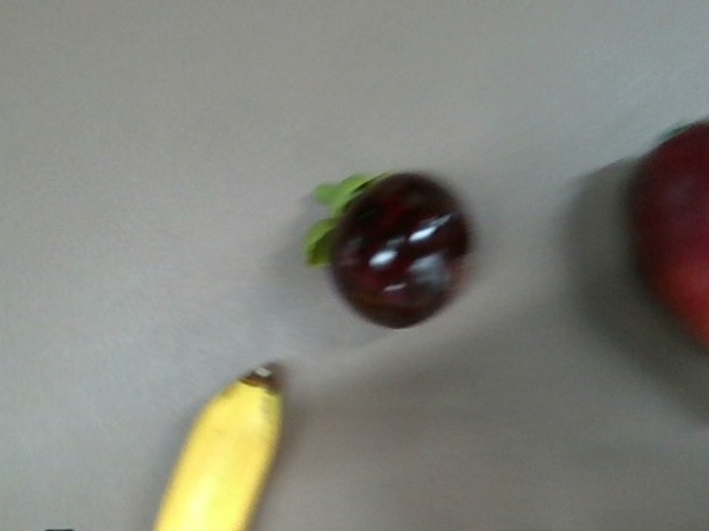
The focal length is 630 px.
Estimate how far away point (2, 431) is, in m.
0.299
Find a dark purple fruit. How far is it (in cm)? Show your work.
Location: (401, 238)
Edge pixels: (348, 301), (453, 196)
Size in pixels = sqrt((453 - 348)^2 + (301 - 196)^2) = 148 px
Actual size ≈ 5.8 cm
Distance from the camera = focal length * actual size / size in pixels = 630 * 5.8 / 148 = 24.7 cm
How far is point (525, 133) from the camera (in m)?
0.275
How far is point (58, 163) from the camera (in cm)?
29.0
